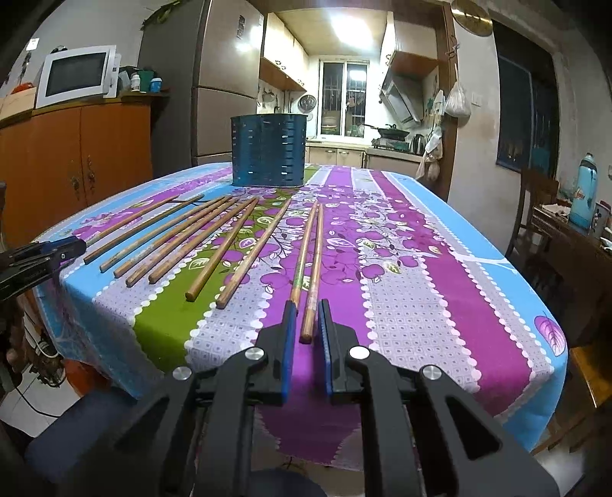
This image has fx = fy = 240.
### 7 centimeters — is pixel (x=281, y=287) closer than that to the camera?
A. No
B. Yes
A. No

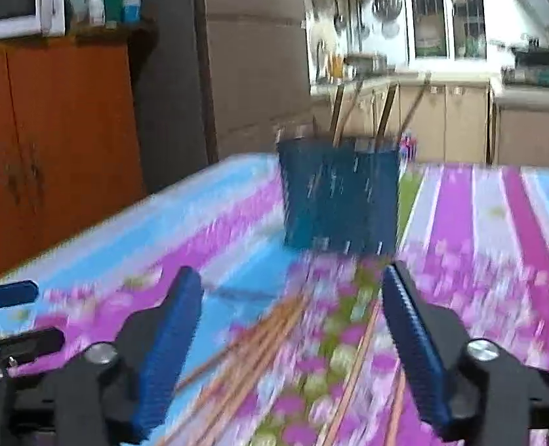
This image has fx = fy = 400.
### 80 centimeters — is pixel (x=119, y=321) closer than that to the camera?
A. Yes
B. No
A. Yes

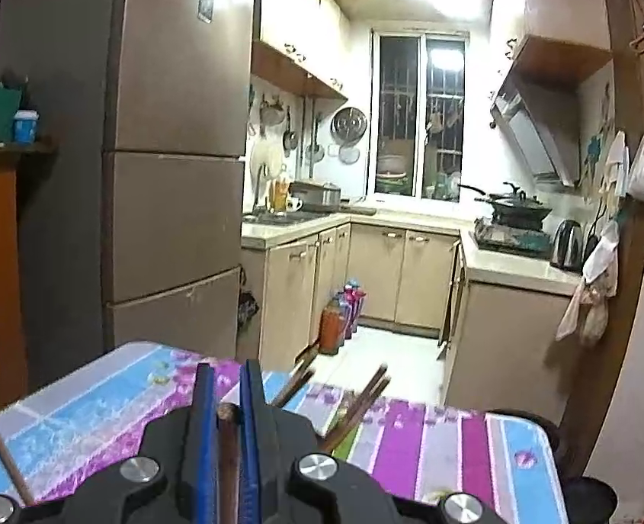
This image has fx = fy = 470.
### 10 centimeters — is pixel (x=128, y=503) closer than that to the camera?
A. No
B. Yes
B. Yes

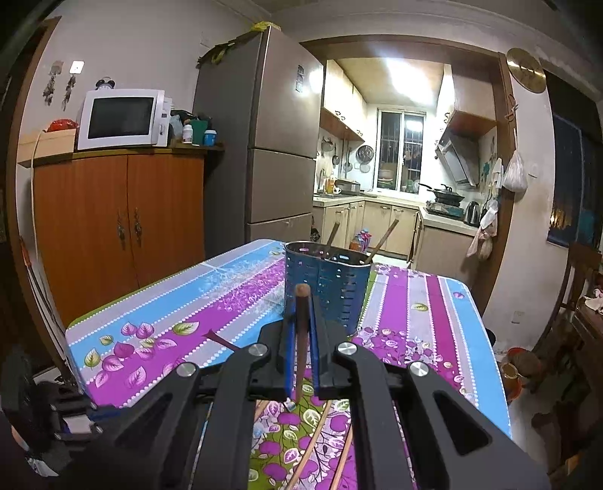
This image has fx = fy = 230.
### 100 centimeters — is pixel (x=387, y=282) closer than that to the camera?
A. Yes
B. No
A. Yes

